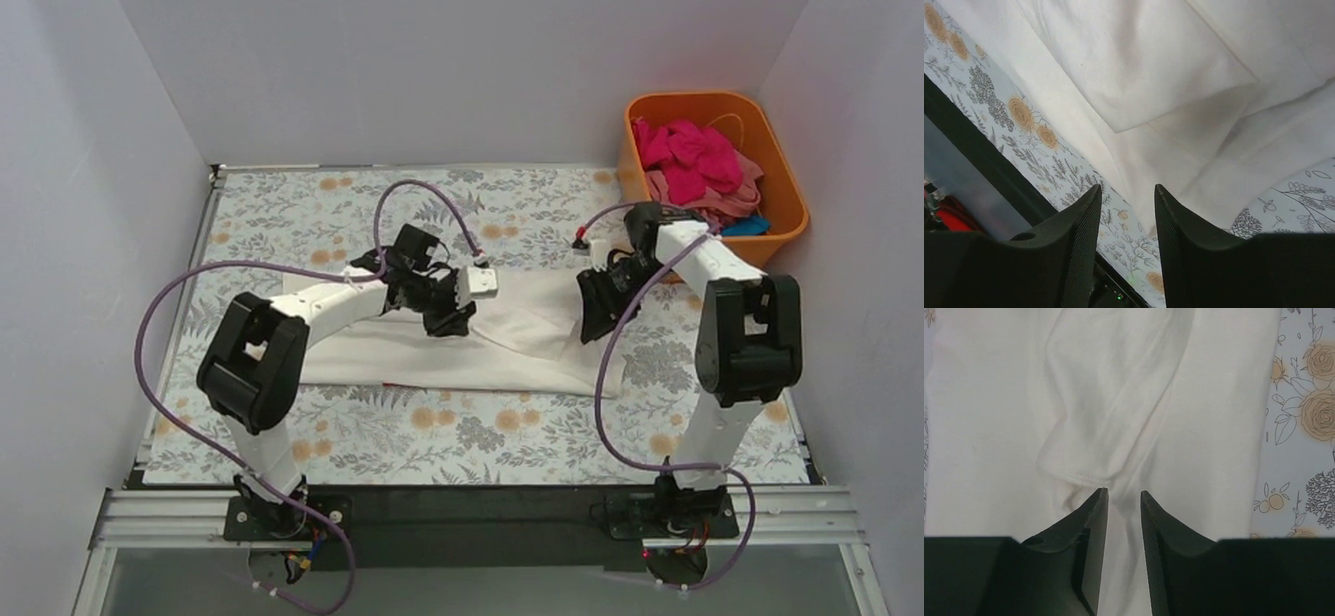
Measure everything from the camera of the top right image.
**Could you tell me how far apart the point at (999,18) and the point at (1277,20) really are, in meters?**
0.208m

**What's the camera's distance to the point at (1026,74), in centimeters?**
20.8cm

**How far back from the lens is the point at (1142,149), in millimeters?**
201mm

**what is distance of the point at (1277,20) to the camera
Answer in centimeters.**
12.0cm

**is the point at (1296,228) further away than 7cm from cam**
yes

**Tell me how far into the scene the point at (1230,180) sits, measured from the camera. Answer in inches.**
7.0in

